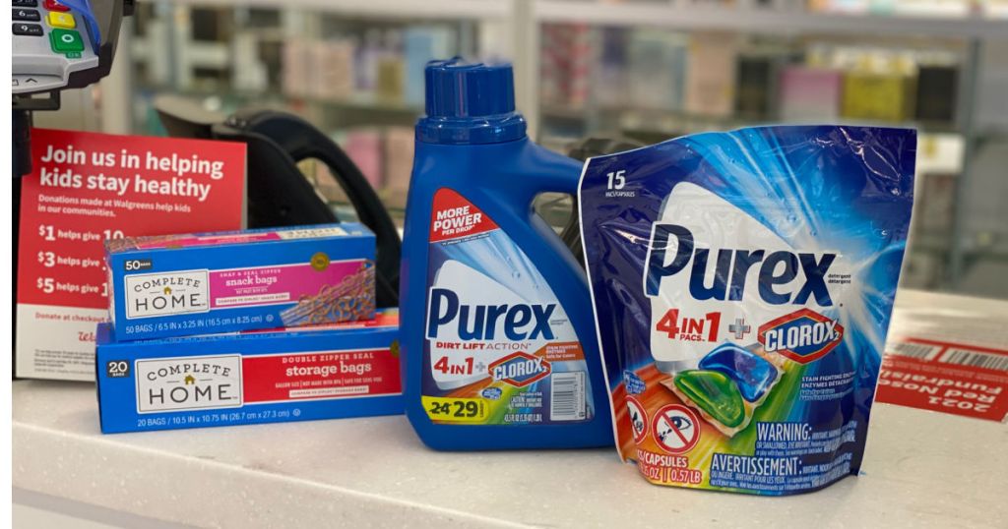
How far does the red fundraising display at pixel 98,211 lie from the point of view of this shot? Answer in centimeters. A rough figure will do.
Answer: About 125 centimeters
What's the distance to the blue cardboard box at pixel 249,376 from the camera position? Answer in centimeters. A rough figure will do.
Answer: About 119 centimeters
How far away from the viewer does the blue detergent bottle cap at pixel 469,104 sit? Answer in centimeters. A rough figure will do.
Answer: About 111 centimeters
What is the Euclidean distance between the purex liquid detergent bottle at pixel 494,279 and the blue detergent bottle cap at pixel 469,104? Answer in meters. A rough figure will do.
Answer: About 0.11 meters
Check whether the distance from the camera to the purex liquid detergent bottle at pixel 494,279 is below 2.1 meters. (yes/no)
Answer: Yes
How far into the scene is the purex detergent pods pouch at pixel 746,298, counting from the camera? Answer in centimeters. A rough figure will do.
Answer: About 107 centimeters
